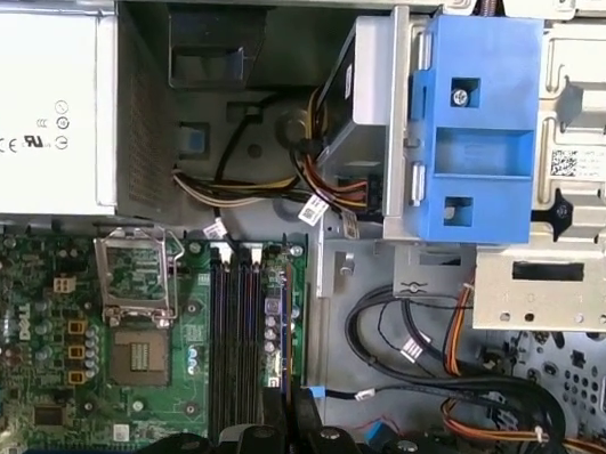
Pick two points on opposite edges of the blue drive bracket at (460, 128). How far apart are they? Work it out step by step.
Physical size: about 4.6 cm
Edge pixels: (409, 126), (534, 133)
Apparent size = sqrt((534 - 409)^2 + (133 - 126)^2) = 125 px
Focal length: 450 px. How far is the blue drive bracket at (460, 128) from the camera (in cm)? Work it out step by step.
Depth = focal length * physical size / apparent size = 450 * 4.6 / 125 = 16.6 cm
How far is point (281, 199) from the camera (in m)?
0.329
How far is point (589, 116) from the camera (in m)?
0.169
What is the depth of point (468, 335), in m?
0.338
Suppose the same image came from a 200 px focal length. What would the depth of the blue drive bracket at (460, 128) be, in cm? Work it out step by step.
Depth = focal length * physical size / apparent size = 200 * 4.6 / 125 = 7.4 cm
